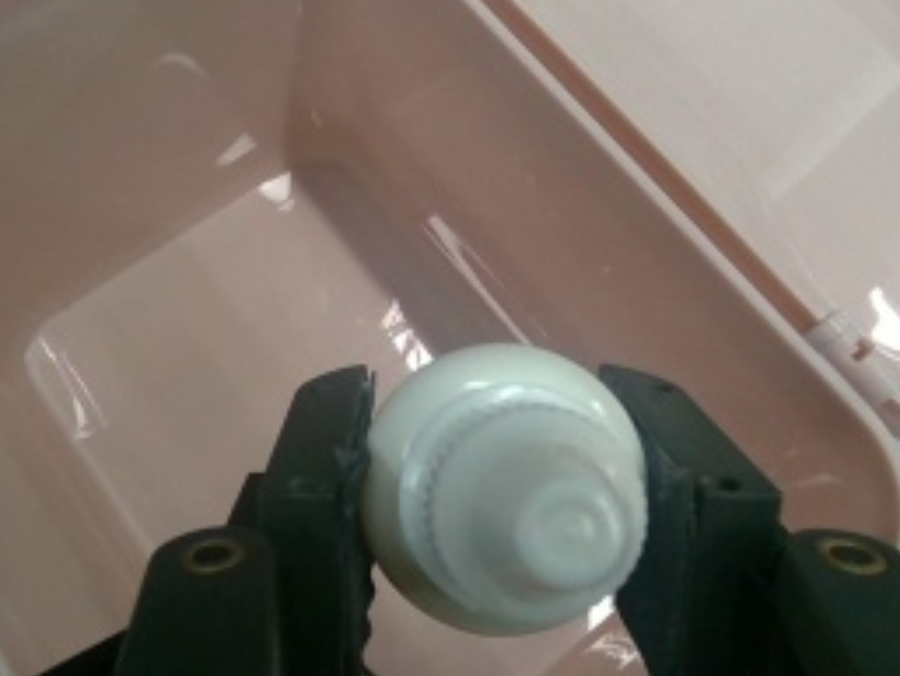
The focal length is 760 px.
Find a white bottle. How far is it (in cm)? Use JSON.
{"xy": [502, 492], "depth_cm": 7.4}
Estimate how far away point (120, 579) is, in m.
0.250
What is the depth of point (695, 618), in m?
0.076
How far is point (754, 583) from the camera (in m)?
0.075
